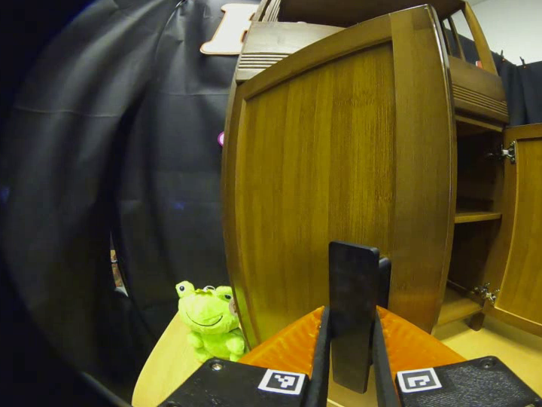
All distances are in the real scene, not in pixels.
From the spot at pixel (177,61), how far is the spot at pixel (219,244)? 30.2 inches
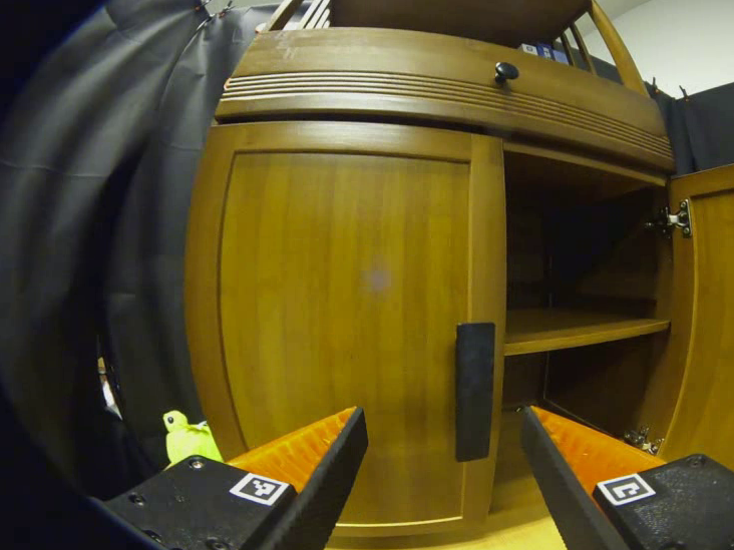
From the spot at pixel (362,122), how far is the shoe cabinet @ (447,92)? 2.1 inches
